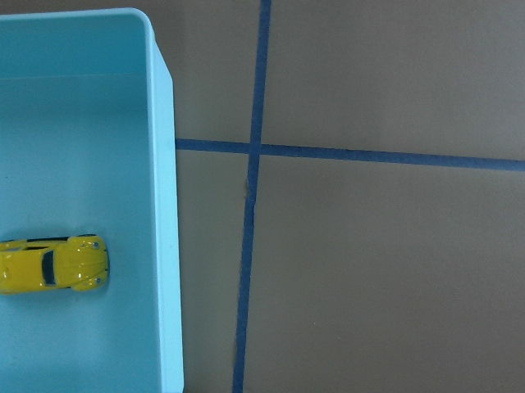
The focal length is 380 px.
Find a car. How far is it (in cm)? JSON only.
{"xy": [35, 265], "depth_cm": 31.8}
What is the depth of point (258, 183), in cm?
35.8
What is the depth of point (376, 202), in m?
0.359
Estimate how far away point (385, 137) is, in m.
0.359
